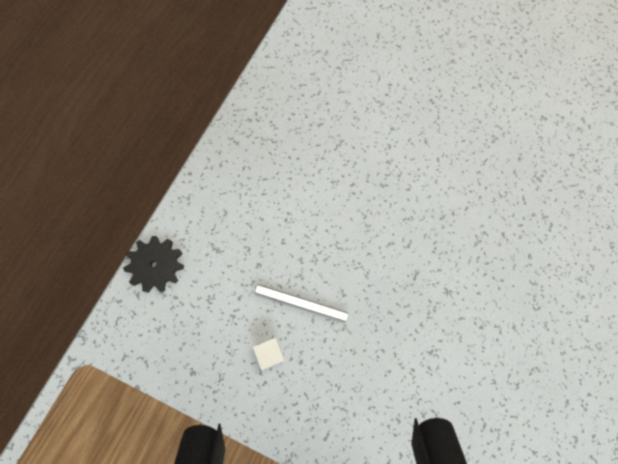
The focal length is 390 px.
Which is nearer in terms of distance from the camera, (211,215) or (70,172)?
(211,215)

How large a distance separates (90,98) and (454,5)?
98.0cm

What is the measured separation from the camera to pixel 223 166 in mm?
359

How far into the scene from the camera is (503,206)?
374 millimetres

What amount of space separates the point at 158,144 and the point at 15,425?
2.360ft

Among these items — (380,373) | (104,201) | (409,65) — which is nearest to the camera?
(380,373)

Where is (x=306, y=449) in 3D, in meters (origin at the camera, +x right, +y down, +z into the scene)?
(-0.002, 0.171, 0.309)

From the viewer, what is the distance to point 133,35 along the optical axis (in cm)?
111.3

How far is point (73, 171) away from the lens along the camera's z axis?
1.00 meters

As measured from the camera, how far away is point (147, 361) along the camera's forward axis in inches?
12.38

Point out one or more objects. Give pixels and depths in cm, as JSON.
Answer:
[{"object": "block", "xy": [267, 354], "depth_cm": 30.6}, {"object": "gear", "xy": [146, 261], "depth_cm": 32.5}]

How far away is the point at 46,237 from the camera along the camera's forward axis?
0.96 meters

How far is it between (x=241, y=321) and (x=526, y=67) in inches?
15.24

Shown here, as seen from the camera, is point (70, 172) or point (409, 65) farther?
point (70, 172)

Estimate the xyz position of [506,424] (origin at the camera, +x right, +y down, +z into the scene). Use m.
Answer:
(0.164, 0.160, 0.327)

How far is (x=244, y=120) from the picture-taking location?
0.37 m

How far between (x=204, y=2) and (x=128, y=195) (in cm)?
62.1

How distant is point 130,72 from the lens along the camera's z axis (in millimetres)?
1085
